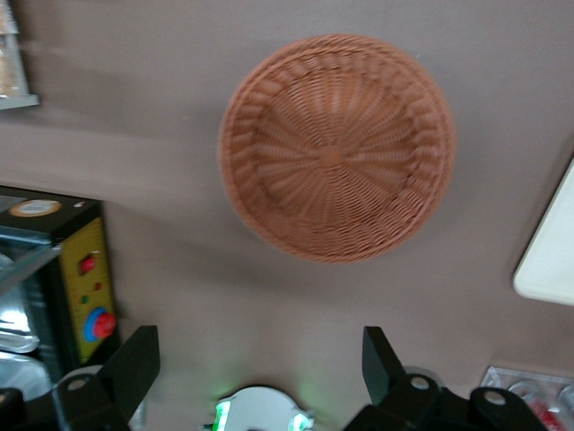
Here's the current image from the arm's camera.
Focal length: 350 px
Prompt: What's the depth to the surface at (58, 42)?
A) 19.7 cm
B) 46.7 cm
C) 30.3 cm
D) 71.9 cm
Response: B

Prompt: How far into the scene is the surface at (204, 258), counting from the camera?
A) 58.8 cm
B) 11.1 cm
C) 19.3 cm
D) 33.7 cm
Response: A

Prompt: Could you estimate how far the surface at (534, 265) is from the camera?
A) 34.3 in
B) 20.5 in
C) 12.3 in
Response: B

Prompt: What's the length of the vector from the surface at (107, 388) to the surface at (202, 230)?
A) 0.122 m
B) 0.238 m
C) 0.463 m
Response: C

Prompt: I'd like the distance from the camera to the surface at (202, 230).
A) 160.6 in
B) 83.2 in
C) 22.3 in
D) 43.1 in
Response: C

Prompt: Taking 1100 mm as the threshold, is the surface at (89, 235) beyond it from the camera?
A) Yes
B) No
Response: B

